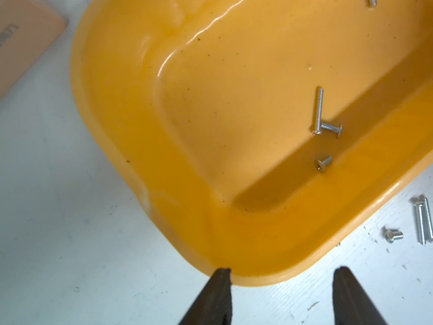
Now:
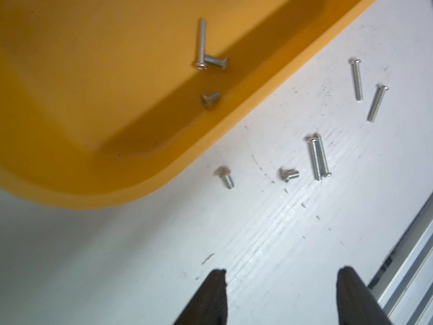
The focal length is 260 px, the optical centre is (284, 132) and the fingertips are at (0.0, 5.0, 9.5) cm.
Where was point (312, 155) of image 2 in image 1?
[417, 217]
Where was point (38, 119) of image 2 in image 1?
[192, 182]
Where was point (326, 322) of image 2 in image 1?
out of view
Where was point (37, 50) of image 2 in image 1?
[190, 121]
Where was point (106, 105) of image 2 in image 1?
[238, 166]
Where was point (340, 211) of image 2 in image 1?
out of view
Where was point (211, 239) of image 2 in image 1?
[315, 288]
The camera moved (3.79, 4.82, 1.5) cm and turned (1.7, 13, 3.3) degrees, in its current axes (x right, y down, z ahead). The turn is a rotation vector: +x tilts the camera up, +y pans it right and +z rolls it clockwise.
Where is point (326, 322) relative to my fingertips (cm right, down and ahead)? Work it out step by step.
Same point in image 1: out of view, so can't triangulate
Depth by eye ≈ 20.9 cm
Right of the camera ≈ 3.4 cm
Down from the camera ≈ 14.3 cm
Offset = (right, down, depth) - fingertips = (3.4, 14.3, 20.9) - (0.0, 5.0, 9.5) = (3.4, 9.3, 11.4) cm
Between the fingers? no
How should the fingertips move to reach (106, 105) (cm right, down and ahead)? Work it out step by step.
Same point in image 1: (238, 166)
Lens distortion: small
Without the rotation = (238, 166) rotated by (-1.7, -13, -3.3) degrees = (176, 181)
Disparity in y = 181 - 105 = 76 px
Pixels from centre = 181 - 132 = 49 px
Depth = (focal length · move down - pixels from centre · move ahead) / disparity = (260 · 4.82 - 49 · 1.5) / 76 = (1253.2 - 73.5) / 76 = 1179.7 / 76 = 15.5 cm
Right of the camera = (x - centre x) · depth / focal length = (106 - 284) · 15.5 / 260 = -10.6 cm
Down from the camera = (y - centre y) · depth / focal length = (105 - 132) · 15.5 / 260 = -1.6 cm
Offset = (right, down, depth) - fingertips = (-10.6, -1.6, 15.5) - (0.0, 5.0, 9.5) = (-10.6, -6.6, 6.0) cm
Between the fingers? no
